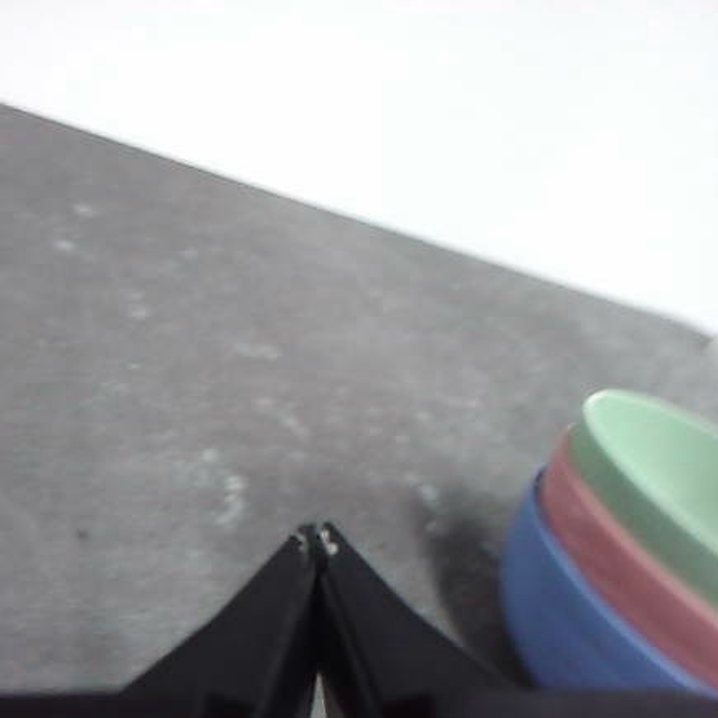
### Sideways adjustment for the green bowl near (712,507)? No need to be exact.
Right: 8 in.

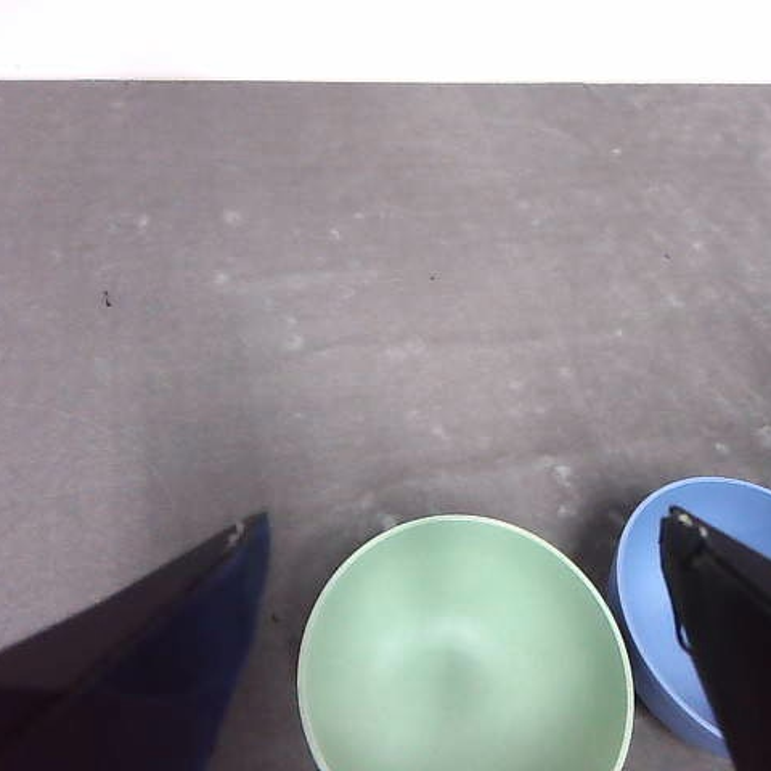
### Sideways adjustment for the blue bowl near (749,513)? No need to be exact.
Right: 6 in.

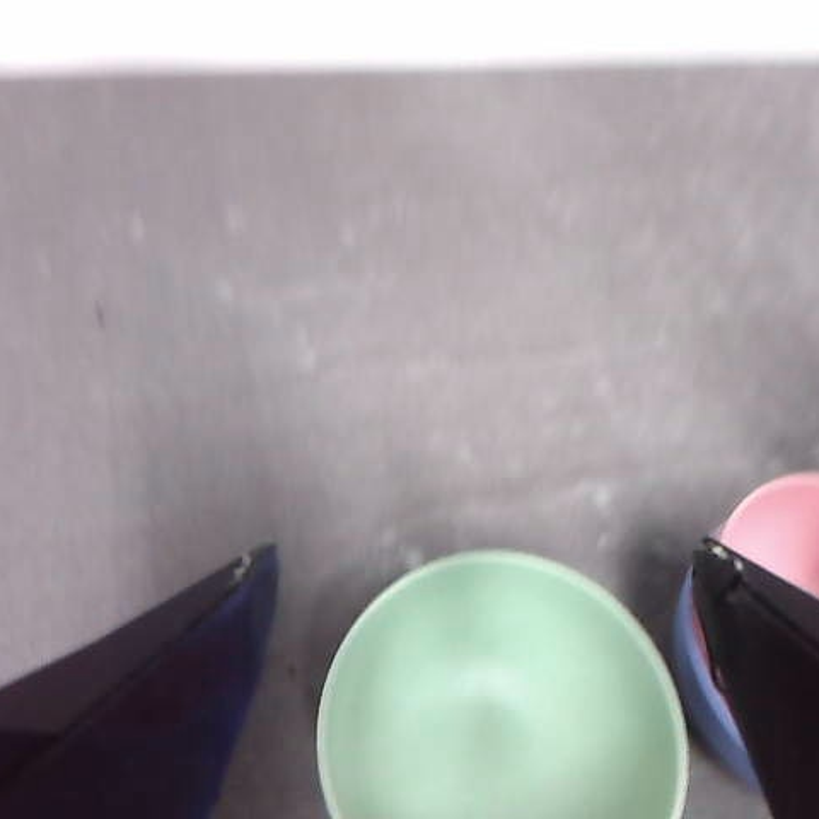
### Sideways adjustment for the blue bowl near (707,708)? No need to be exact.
Right: 4 in.

